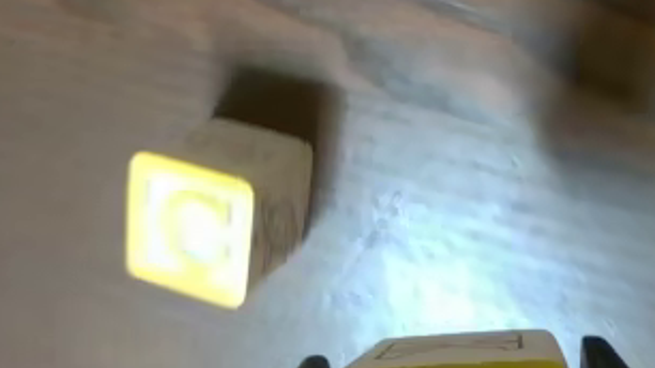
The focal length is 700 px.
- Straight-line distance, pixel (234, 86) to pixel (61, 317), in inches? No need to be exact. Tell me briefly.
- From pixel (234, 86) to pixel (61, 317) it is 4 in.
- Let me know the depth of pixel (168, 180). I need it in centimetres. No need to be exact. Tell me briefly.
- The camera sees pixel (168, 180) at a depth of 15 cm.
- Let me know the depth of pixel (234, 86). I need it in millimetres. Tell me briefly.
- The z-distance from the camera to pixel (234, 86) is 176 mm.
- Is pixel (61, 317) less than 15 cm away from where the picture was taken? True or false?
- False.
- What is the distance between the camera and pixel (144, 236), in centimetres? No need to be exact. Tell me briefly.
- The distance from the camera to pixel (144, 236) is 16 cm.
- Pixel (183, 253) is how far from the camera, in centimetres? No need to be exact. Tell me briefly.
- Seen from the camera, pixel (183, 253) lies at a depth of 16 cm.
